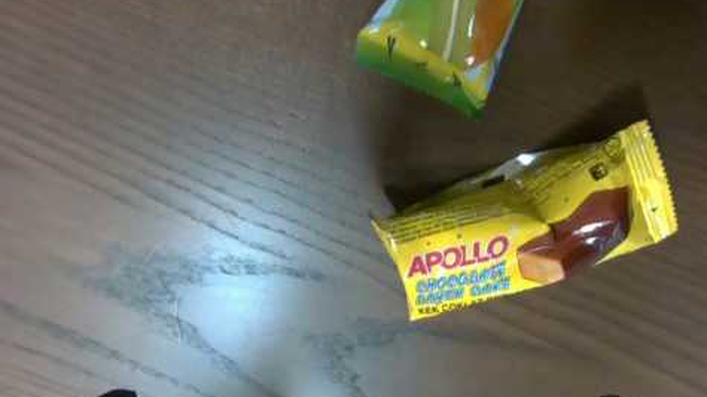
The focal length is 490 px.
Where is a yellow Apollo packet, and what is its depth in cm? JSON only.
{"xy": [570, 207], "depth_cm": 17.7}
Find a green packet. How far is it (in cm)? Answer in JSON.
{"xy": [435, 36], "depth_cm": 16.5}
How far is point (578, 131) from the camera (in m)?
0.193
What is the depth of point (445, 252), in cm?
18.2
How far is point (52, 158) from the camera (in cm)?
20.5
